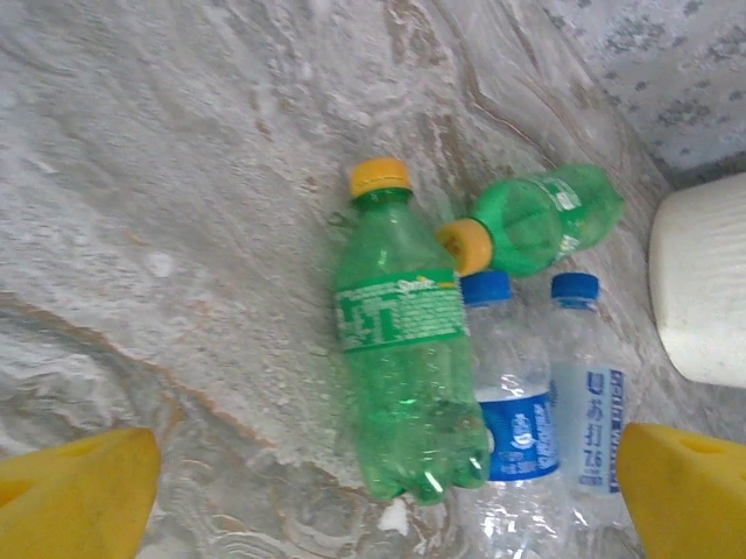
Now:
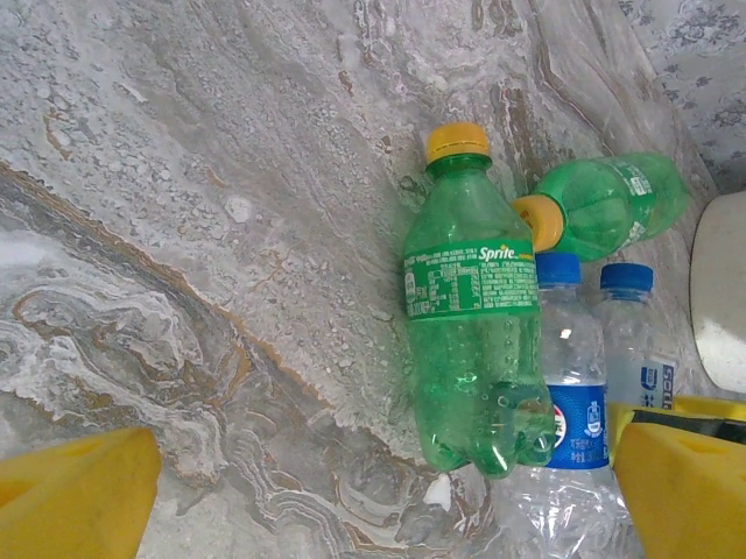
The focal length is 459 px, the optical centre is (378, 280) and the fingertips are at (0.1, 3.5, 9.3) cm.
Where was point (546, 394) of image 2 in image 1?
[477, 414]
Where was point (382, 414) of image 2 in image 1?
[327, 446]
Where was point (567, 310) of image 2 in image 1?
[501, 327]
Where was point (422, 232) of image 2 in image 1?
[349, 267]
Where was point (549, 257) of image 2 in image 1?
[480, 278]
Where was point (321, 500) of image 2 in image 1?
[267, 538]
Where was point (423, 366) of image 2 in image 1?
[357, 399]
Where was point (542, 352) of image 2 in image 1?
[478, 372]
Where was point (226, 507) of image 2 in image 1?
[166, 556]
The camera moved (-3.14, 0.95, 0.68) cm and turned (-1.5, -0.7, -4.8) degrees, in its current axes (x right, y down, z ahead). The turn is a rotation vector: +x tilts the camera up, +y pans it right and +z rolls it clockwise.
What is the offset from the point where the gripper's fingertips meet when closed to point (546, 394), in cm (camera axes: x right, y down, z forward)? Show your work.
Match in image 1: (477, 414)
Lens distortion: small
Without the rotation = (477, 414) rotated by (1.5, 0.7, 4.8) degrees = (471, 409)
Parallax in x = 471 − 546 = -75 px
Pixels from centre = 471 − 378 = 93 px
Depth = (focal length × move right − pixels from centre × move ahead) ÷ parallax = (459 × (-3.14) − 93 × 0.68) ÷ (-75) = (-1441.26 − 63.24) ÷ (-75) = -1504.5 ÷ (-75) = 20.1 cm
Right of the camera = (x − centre x) × depth ÷ focal length = (546 − 378) × 20.1 ÷ 459 = 7.4 cm
Down from the camera = (y − centre y) × depth ÷ focal length = (394 − 280) × 20.1 ÷ 459 = 5.0 cm
From the fingertips = (right, down, depth) − fingertips = (7.4, 5.0, 20.1) − (0.1, 3.5, 9.3) = (7.3, 1.5, 10.8) cm
If I closed now, would that point be between the fingertips? no
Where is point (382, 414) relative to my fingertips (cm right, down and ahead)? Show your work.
Match in image 1: (327, 446)
Lens distortion: small
Without the rotation = (327, 446) rotated by (1.5, 0.7, 4.8) degrees = (320, 428)
Parallax in x = 320 − 382 = -62 px
Pixels from centre = 320 − 378 = -58 px
Depth = (focal length × move right − pixels from centre × move ahead) ÷ parallax = (459 × (-3.14) − (-58) × 0.68) ÷ (-62) = (-1441.26 − (-39.44)) ÷ (-62) = -1401.82 ÷ (-62) = 22.6 cm
Right of the camera = (x − centre x) × depth ÷ focal length = (382 − 378) × 22.6 ÷ 459 = 0.2 cm
Down from the camera = (y − centre y) × depth ÷ focal length = (414 − 280) × 22.6 ÷ 459 = 6.6 cm
From the fingertips = (right, down, depth) − fingertips = (0.2, 6.6, 22.6) − (0.1, 3.5, 9.3) = (0.1, 3.1, 13.3) cm
If I closed now, would that point be between the fingertips? no
